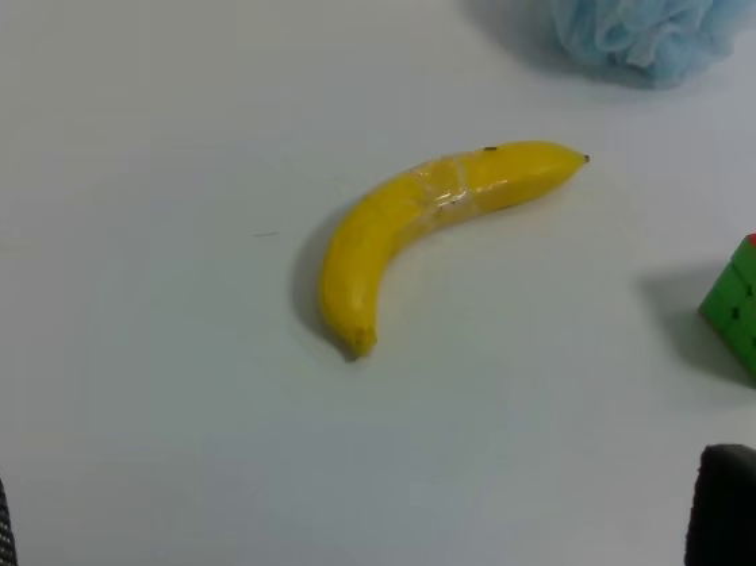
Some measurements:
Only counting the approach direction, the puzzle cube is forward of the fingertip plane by 28.7cm.
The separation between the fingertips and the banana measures 34.9cm.
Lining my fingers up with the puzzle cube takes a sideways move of 20.1cm right.
